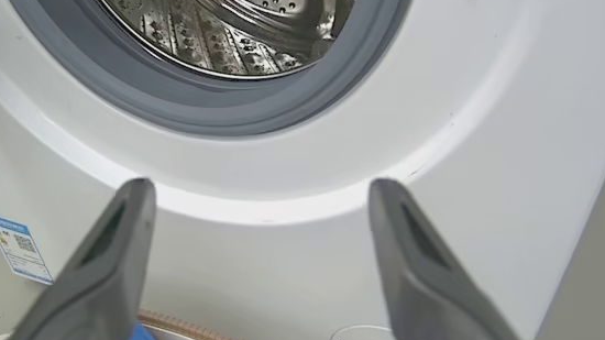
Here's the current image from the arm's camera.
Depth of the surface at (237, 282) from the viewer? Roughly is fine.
about 21 in
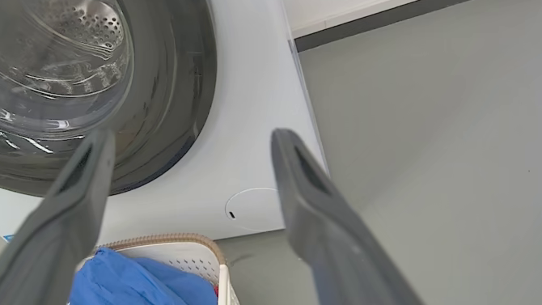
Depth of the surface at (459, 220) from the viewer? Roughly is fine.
about 27 in
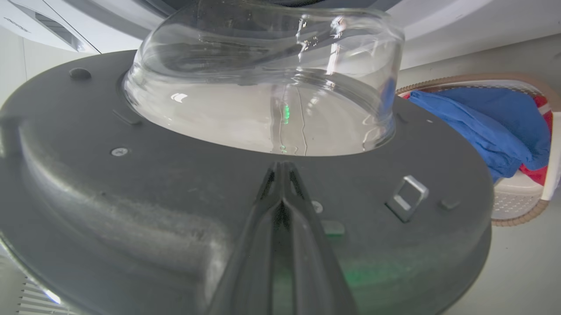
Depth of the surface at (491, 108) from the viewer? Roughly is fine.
about 15 in
